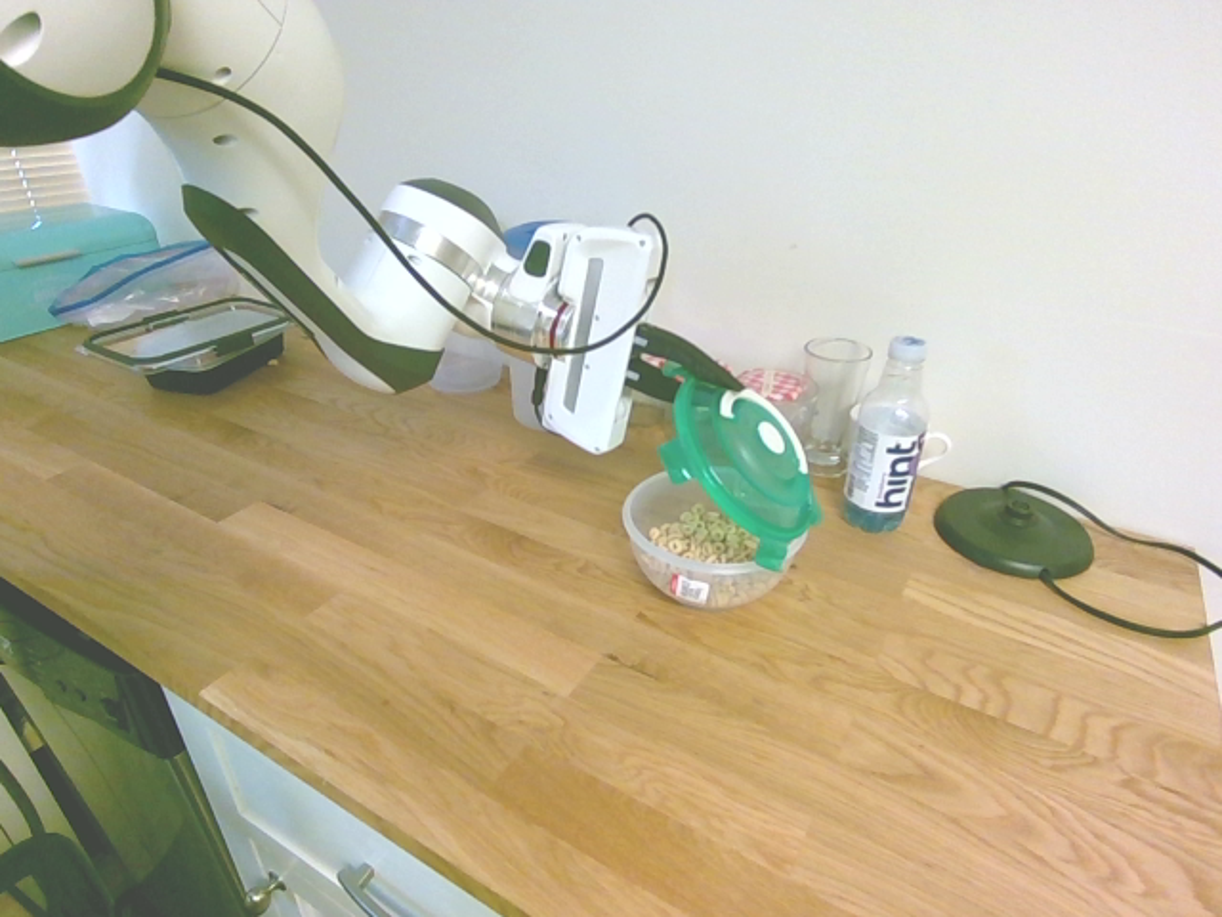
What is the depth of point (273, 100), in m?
0.389
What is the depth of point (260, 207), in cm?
42.9
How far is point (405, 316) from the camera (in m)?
0.583
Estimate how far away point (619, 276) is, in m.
0.611
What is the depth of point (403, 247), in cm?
58.2
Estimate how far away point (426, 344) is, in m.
0.601
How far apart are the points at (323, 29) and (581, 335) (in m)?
0.303
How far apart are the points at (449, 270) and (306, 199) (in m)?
0.159
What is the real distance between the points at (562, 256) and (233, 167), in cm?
27.1
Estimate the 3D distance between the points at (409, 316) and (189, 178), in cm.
18.7
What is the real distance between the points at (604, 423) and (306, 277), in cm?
27.8
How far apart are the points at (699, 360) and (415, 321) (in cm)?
23.1
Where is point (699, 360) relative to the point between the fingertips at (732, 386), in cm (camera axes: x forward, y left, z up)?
0.0, 2.7, 2.2
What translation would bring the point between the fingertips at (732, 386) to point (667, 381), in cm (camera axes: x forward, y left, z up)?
1.5, 5.2, 0.6
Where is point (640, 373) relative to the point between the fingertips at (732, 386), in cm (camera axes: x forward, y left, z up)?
2.6, 7.4, 1.4
